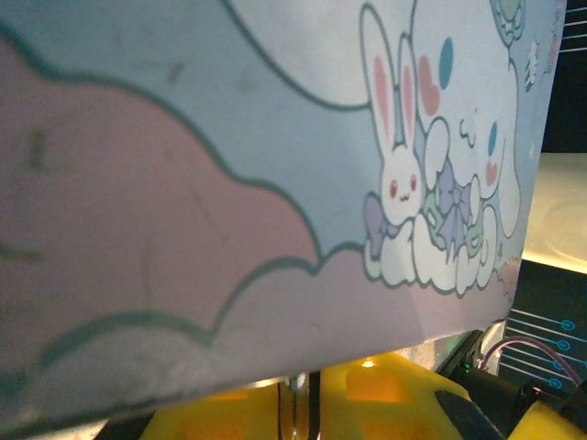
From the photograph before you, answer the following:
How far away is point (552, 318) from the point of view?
0.59 meters

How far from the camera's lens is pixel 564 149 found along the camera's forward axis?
0.56 m

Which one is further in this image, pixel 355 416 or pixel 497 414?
pixel 497 414

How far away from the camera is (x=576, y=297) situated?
0.57 m

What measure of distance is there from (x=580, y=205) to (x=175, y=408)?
479 mm

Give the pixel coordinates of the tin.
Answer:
(230, 183)

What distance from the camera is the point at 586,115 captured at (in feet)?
1.74

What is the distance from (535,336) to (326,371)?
2.317 feet

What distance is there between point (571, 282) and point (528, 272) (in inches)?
2.34

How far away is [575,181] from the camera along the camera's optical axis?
0.40m

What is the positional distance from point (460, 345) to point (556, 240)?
0.550 feet

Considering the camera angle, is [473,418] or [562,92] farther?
[562,92]

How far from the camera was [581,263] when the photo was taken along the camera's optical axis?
16.21 inches

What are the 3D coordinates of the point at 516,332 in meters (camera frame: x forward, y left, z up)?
(0.632, -0.399, -0.202)

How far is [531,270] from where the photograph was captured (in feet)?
1.98

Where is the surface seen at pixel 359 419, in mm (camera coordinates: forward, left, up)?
(55, -10, -31)

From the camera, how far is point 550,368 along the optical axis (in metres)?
0.60
